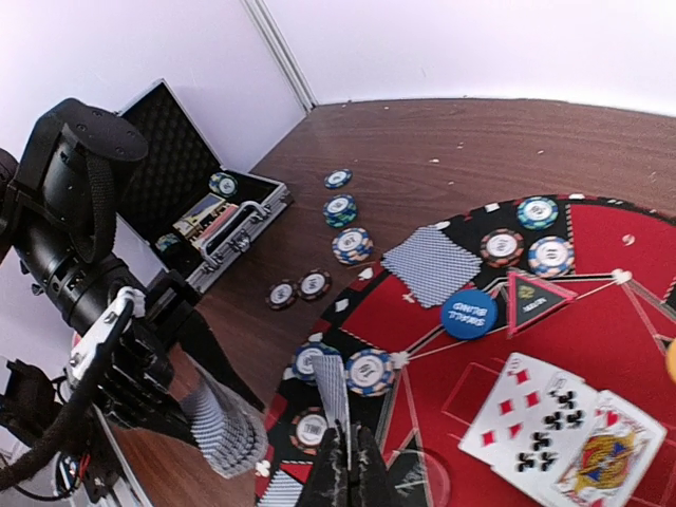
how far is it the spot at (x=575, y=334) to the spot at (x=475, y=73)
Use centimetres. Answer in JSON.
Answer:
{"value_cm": 45.2}
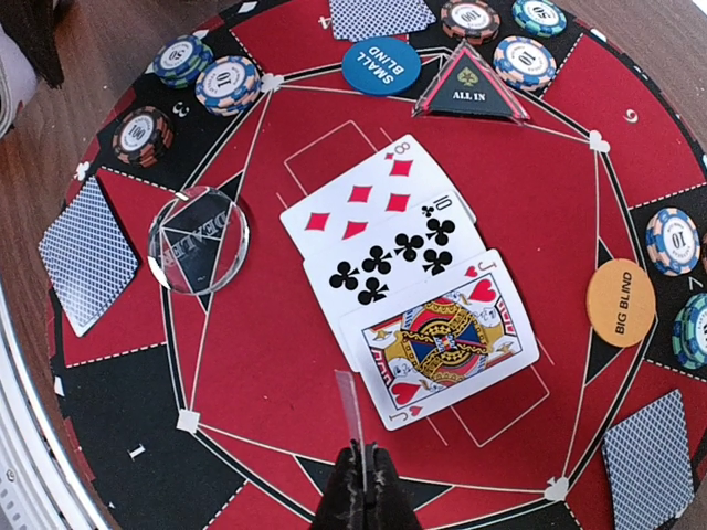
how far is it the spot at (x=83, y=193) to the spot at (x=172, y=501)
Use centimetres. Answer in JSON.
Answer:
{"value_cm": 20.7}
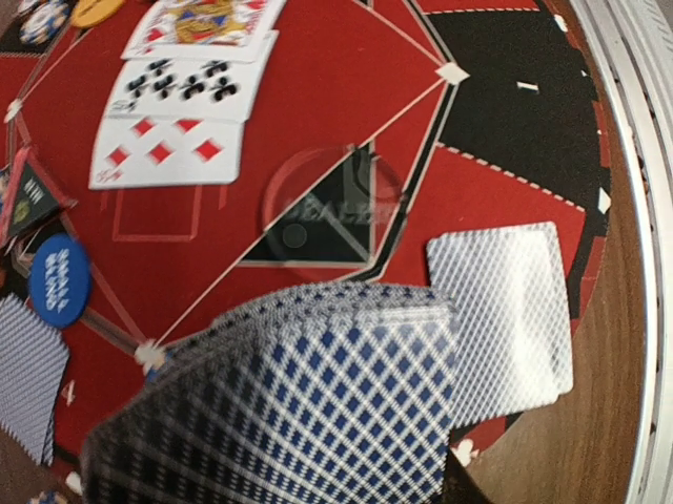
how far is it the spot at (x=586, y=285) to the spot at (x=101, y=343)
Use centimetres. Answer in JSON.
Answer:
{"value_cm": 24.5}
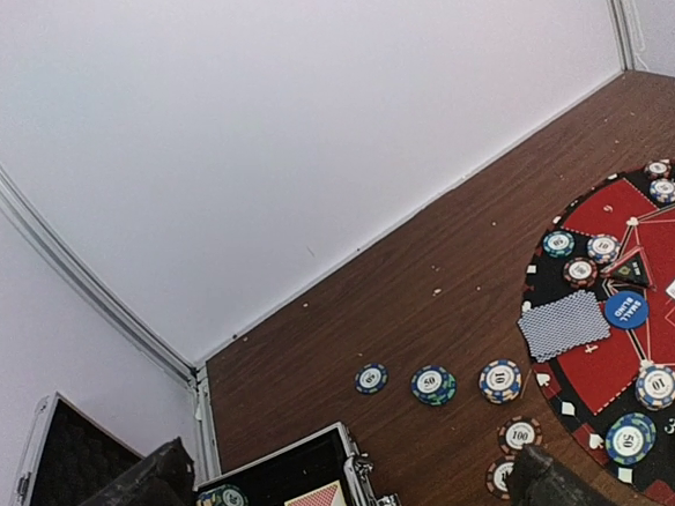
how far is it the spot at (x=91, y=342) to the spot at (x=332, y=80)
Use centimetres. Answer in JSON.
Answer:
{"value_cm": 51.0}
